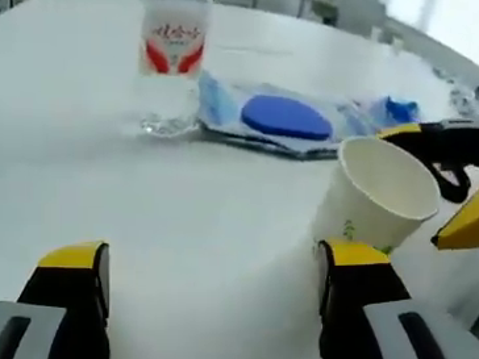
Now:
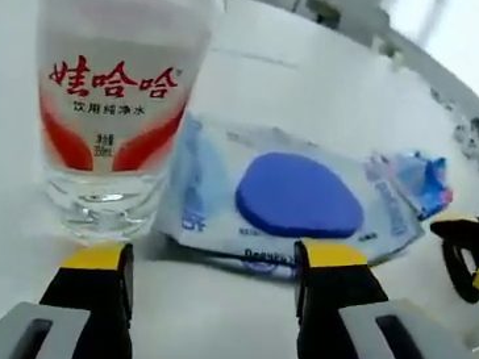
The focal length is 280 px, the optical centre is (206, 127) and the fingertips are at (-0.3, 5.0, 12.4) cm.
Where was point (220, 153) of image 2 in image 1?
[229, 94]
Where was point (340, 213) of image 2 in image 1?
[314, 126]
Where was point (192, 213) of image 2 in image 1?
[214, 120]
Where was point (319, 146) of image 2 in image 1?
[300, 93]
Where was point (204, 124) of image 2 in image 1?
[219, 81]
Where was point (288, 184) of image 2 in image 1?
[276, 110]
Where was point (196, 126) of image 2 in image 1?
[214, 81]
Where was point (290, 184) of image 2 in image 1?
[277, 110]
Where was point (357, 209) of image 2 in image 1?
[328, 125]
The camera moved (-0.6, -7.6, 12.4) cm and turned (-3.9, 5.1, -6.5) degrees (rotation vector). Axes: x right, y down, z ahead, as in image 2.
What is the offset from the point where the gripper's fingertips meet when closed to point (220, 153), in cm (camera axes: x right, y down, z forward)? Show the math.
Match in image 1: (229, 94)
Lens distortion: small
Corrected for the turn = (229, 94) rotated by (3.9, -5.1, 6.5) degrees = (209, 76)
Parallax in y = 76 - 153 = -77 px
Pixels from centre = 76 - 127 = -51 px
Depth = (focal length * move down - pixels from centre * move ahead) / parallax = (280 * (-7.6) - (-51) * 12.4) / (-77) = (-2128 - (-632.4)) / (-77) = -1495.6 / (-77) = 19.4 cm
Right of the camera = (x - centre x) * depth / focal length = (220 - 206) * 19.4 / 280 = 1.0 cm
Down from the camera = (y - centre y) * depth / focal length = (153 - 127) * 19.4 / 280 = 1.8 cm
Offset = (right, down, depth) - fingertips = (1.0, 1.8, 19.4) - (-0.3, 5.0, 12.4) = (1.3, -3.2, 7.0) cm
Between the fingers? no
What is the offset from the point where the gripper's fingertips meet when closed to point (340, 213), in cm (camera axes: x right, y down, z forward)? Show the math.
Match in image 1: (314, 126)
Lens distortion: too large to triangulate
Depth by eye: about 18.8 cm
Right of the camera: about 10.1 cm
Down from the camera: about 6.6 cm
Offset = (right, down, depth) - fingertips = (10.1, 6.6, 18.8) - (-0.3, 5.0, 12.4) = (10.4, 1.6, 6.4) cm
Between the fingers? no
